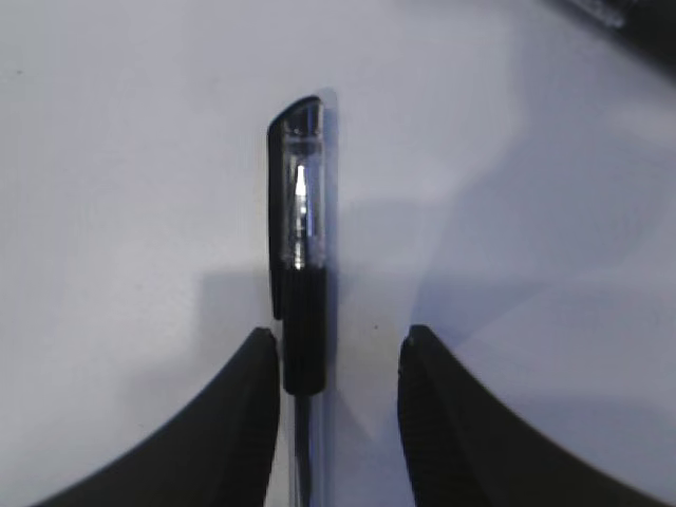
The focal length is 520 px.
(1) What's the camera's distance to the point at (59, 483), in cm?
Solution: The point at (59, 483) sits about 13.9 centimeters away.
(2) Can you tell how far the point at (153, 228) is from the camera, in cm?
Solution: Looks like 12.8 centimeters.
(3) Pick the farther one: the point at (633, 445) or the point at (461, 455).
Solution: The point at (633, 445) is further away.
